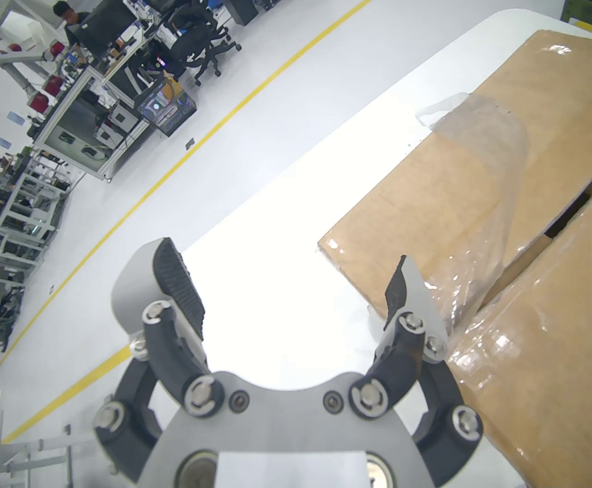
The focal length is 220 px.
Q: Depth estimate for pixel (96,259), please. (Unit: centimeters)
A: 230 centimetres
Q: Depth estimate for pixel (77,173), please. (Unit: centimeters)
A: 401 centimetres
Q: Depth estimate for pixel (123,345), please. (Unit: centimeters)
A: 155 centimetres
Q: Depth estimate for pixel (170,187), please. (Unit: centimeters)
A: 204 centimetres
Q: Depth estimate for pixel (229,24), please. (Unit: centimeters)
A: 302 centimetres
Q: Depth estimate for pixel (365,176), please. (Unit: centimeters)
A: 40 centimetres
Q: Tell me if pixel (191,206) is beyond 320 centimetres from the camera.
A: no
